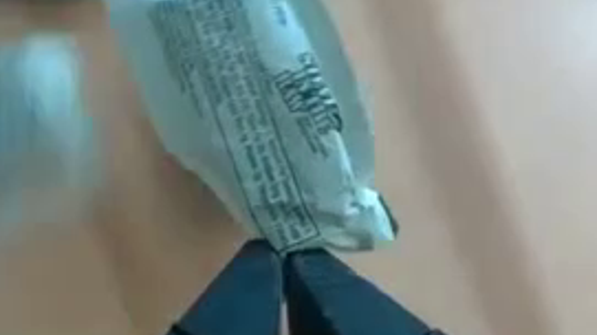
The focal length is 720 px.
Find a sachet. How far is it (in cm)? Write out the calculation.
Position in the image: (320, 219)
Opposite edges: (159, 135), (346, 62)
Size in the image = √((346 − 159)² + (135 − 62)²) = 201 px
True size ≈ 3.0 cm
Distance from the camera = focal length × true size ÷ size in the image = 720 × 3.0 ÷ 201 = 10.7 cm
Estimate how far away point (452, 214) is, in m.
0.172
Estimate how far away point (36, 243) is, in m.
0.145
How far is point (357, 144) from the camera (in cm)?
10.6
